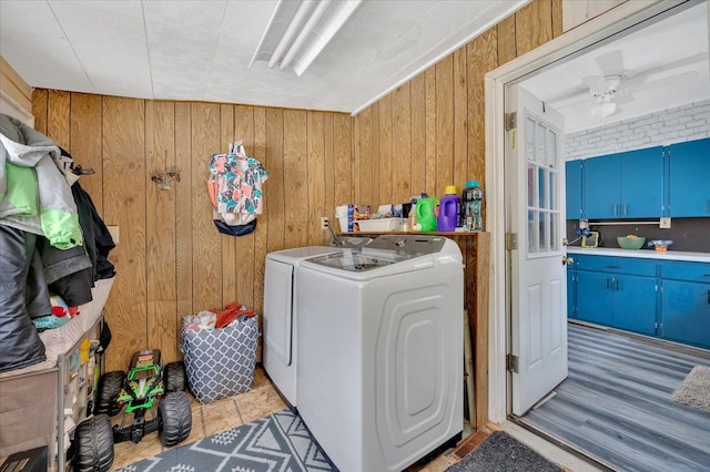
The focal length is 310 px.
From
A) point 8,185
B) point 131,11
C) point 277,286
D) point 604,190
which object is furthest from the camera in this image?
point 604,190

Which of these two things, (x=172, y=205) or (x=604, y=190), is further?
(x=604, y=190)

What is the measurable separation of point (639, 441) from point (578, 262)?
101 inches

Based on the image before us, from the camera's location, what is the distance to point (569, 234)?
4.46 meters

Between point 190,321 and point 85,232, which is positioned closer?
point 85,232

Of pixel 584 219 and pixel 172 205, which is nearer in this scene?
pixel 172 205

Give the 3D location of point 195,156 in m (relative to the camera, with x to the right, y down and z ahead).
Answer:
(-1.33, -0.66, 2.62)

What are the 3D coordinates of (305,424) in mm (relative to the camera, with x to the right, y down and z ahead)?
(-288, 1102, 1824)

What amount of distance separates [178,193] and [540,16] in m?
2.69

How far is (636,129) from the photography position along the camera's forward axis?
12.2 feet

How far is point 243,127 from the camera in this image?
276cm

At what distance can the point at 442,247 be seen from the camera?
5.52ft

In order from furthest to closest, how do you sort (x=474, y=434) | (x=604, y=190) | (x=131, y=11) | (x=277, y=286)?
(x=604, y=190) > (x=277, y=286) > (x=474, y=434) > (x=131, y=11)

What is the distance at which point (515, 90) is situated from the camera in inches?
74.0

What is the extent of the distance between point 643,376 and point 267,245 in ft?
10.9

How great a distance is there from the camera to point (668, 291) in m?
3.19

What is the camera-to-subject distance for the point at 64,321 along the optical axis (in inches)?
53.7

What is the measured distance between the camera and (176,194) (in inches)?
101

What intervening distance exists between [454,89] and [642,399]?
2.52 meters

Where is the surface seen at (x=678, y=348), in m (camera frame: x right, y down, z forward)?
(3.19, 1.11, 3.09)

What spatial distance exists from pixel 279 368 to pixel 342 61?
7.09 feet

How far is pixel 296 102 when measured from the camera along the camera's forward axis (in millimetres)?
2770

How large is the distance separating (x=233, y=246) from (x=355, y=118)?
67.9 inches
